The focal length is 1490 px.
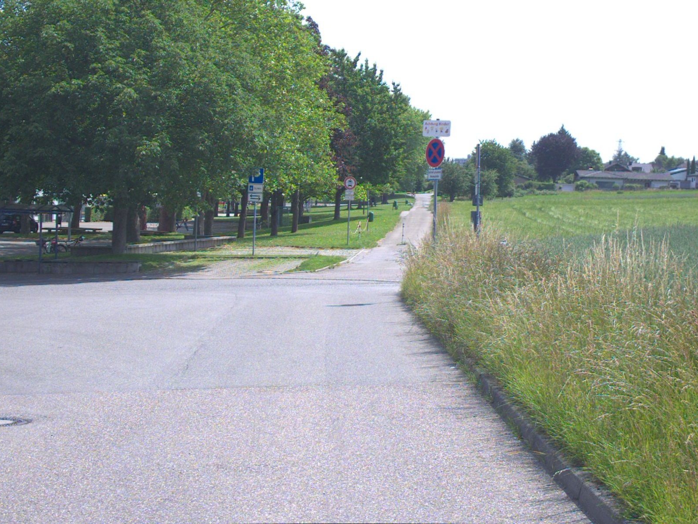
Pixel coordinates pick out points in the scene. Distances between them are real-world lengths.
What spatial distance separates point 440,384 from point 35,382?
462 cm

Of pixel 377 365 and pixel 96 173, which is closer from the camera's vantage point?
pixel 377 365

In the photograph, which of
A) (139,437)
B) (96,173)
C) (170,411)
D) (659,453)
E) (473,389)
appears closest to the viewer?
(659,453)

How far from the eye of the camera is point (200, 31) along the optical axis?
53.1 metres

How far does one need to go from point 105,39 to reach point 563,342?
42673 millimetres

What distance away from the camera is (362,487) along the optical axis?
9.13 metres

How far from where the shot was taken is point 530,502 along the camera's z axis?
8.73 metres

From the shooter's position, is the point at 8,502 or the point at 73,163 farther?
the point at 73,163

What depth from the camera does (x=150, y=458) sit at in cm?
1035

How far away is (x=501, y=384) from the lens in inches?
545

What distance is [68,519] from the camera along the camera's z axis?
8009 mm

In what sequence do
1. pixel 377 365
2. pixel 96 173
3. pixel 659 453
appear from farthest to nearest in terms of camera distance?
pixel 96 173 → pixel 377 365 → pixel 659 453

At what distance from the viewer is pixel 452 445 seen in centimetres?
1089

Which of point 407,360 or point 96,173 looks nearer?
point 407,360

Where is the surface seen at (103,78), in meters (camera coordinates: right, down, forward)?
(-8.14, -6.05, 49.54)

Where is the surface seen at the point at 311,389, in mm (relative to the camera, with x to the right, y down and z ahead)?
(-376, 1262, 14866)

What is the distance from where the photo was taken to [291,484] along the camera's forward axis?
925cm

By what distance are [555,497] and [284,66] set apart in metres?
57.7

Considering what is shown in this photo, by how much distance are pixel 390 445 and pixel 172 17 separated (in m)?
45.0

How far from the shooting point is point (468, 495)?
8842 millimetres

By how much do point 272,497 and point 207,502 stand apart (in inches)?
15.7

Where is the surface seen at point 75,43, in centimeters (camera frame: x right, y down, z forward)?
(-931, -738, 5075)

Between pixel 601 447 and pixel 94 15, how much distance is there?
146 ft
